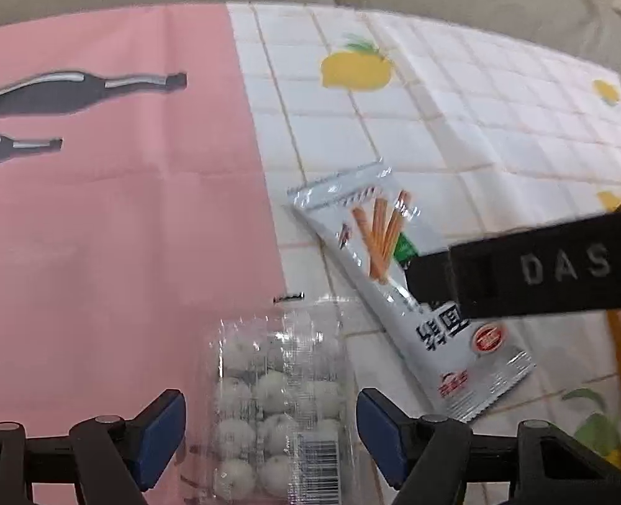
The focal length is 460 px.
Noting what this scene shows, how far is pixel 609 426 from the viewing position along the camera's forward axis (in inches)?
7.84

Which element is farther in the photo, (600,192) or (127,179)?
(600,192)

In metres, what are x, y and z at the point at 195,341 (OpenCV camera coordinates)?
(-0.047, 0.036, 0.184)

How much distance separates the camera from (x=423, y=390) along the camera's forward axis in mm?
193

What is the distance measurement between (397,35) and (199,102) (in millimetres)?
199

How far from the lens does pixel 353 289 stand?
21.4 centimetres

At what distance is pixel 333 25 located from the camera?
35.2 centimetres

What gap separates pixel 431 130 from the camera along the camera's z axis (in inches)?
11.60

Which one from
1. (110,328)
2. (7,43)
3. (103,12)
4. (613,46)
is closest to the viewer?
(110,328)

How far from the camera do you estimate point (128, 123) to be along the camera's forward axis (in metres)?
0.245

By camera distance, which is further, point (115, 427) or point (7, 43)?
point (7, 43)

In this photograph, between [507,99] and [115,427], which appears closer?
[115,427]

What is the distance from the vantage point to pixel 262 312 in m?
0.198

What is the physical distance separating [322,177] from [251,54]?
0.122m

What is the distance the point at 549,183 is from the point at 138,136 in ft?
0.888

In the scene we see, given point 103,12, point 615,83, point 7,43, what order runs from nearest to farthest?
point 7,43 < point 103,12 < point 615,83

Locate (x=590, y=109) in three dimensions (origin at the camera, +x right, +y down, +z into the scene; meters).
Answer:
(0.280, -0.146, 0.387)

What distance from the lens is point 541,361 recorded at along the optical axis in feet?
0.698

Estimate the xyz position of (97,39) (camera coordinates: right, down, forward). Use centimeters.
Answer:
(-15.3, -16.1, 29.1)

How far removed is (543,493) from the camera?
64 mm

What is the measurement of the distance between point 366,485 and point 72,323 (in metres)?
0.138

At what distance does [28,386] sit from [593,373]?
0.278 meters

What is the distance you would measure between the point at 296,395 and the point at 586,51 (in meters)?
0.606
